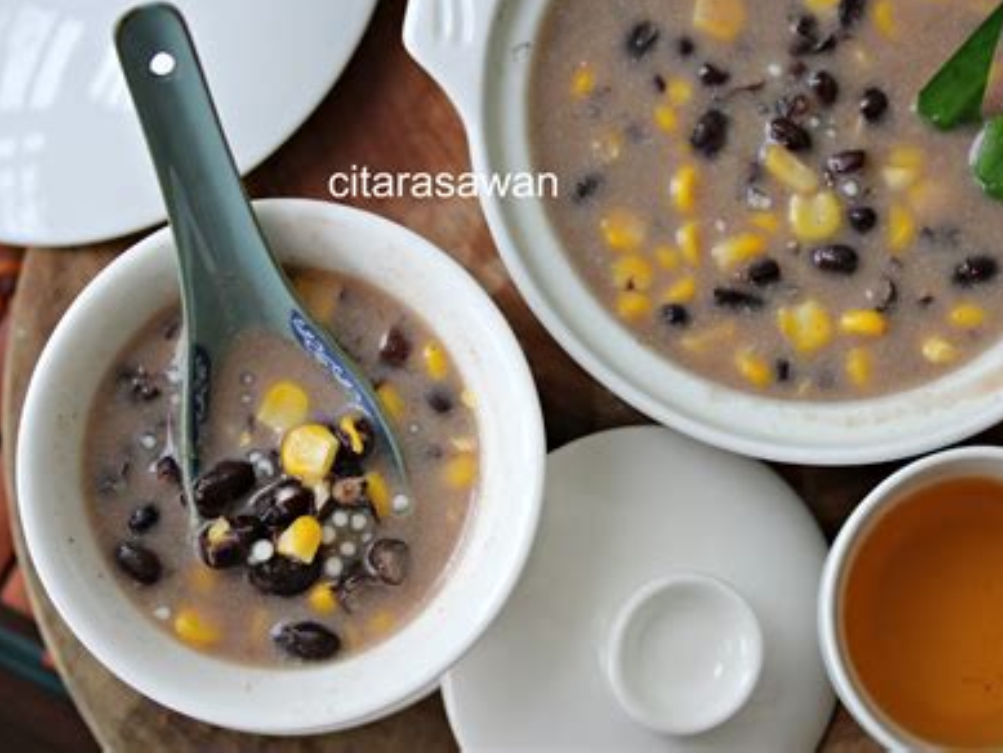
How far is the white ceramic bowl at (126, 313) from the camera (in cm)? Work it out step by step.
Edge pixels: (280, 197), (280, 734)
Real size parallel to the image plane ~ 11.9 cm
Size in pixels = 734 - 197 = 537 px
Focal length ~ 2000 px
Distance = focal length * real size / size in pixels = 2000 * 11.9 / 537 = 44.3 cm
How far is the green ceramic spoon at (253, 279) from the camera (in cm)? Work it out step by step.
Edge pixels: (123, 15), (200, 519)
Real size parallel to the image plane ~ 11.4 cm
Size in pixels = sqrt((200 - 123)**2 + (519 - 15)**2) = 510 px
Distance = focal length * real size / size in pixels = 2000 * 11.4 / 510 = 44.7 cm
